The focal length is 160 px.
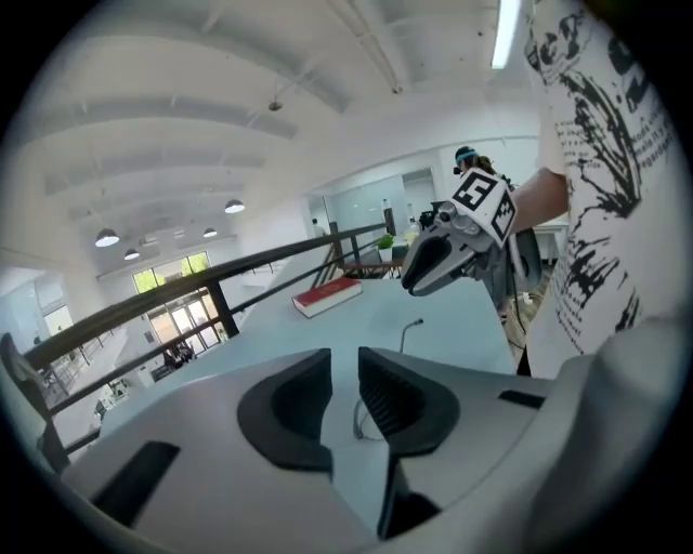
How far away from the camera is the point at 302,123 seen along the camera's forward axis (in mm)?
3261

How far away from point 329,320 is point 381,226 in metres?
2.44

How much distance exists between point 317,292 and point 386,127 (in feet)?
12.47

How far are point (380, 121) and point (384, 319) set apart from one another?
403.6 cm

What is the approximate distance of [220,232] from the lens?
547.1 centimetres

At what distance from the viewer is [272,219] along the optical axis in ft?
16.45

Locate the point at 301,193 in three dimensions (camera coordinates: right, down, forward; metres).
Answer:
(-1.225, -2.207, 4.242)

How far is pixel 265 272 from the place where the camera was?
528.3 centimetres

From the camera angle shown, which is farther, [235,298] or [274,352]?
[235,298]

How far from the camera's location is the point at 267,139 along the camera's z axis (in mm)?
3370

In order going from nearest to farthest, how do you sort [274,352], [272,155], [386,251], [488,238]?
[488,238]
[274,352]
[386,251]
[272,155]

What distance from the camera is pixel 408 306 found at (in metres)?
0.52

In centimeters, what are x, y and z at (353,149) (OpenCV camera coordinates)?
(18.9, -277.7, 320.6)

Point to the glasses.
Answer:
(357, 417)

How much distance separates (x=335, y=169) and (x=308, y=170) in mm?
852

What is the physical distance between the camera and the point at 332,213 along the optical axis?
19.607ft

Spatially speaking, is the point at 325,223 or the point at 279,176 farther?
the point at 325,223

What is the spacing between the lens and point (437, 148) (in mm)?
2483
